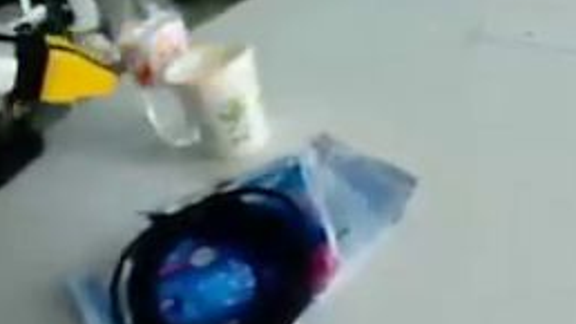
Question: the cup at pixel (215, 77) how wide
Answer in inches. Reply in plain English.
Answer: 2.3 inches or so.

Question: Give me the range from the camera to the bottle at pixel (150, 36). Answer in inches. Reply in plain English.
Answer: That's 14.3 inches.

Question: Q: distance between the bottle at pixel (150, 36) and the cup at pixel (215, 77), in inches? Reply in plain English.
Answer: My estimate is 3.0 inches.

